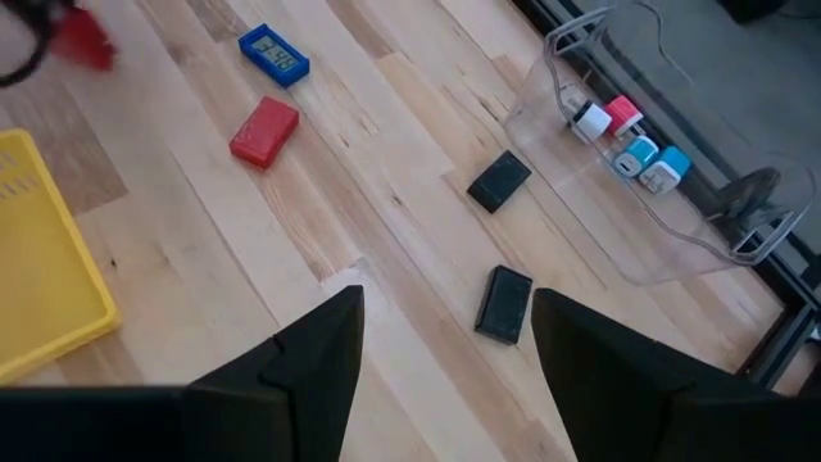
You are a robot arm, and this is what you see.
Seen from the wrist camera, should the robot steer its gripper right or left to retreat from the red plug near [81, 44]?
Answer:
right
From this camera angle, which side of the red charger block near [258, 141] should you avoid searching to find the red plug: right or left?
Answer:
right
If the red charger block near [258, 141] were moved across to the opposite side of the gripper, which way would it go in the image, left or right?
Answer:
right
With y pointing up, when moving the mouse from the red charger block near [258, 141] to the red plug, is the vertical offset positive or negative?
Answer:
positive
Discarding the one that sits lower in the picture, which of the red charger block near [258, 141] or the red plug is kept?
Answer:
the red plug
